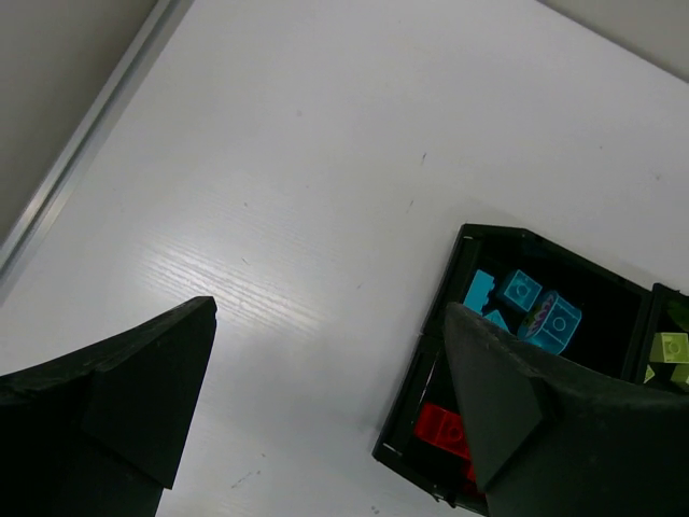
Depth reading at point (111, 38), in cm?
The camera is 44.9 cm from point (111, 38).
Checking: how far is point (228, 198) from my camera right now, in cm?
About 42.3 cm.
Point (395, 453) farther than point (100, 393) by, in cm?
Point (395, 453) sits 28.6 cm further back.
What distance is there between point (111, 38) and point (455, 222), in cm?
~42.0 cm
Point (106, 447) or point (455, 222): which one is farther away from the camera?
Looks like point (455, 222).
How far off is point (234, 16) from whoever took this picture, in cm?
The depth is 45.7 cm.
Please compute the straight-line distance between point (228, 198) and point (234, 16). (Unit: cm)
Best guess: 20.7 cm.
